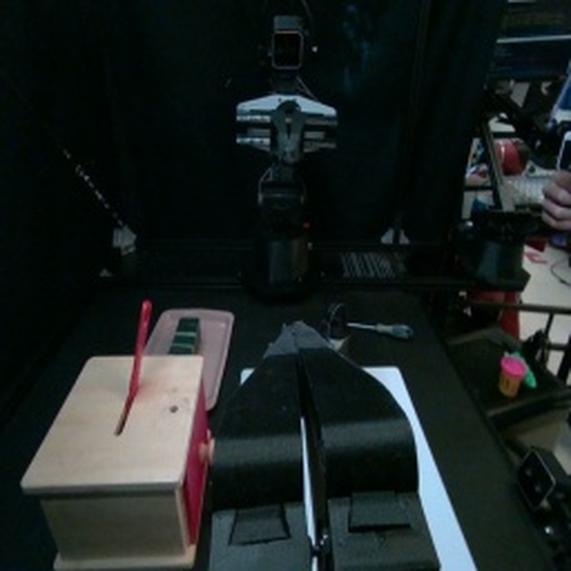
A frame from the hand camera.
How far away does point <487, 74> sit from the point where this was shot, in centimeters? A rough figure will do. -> ~68 centimeters
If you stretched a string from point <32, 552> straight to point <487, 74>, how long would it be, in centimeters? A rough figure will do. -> ~92 centimeters
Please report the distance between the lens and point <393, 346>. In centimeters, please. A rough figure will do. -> ~59 centimeters
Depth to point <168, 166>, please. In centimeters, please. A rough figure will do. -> ~82 centimeters
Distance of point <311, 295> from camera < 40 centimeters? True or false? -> False
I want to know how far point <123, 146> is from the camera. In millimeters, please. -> ~798 millimeters
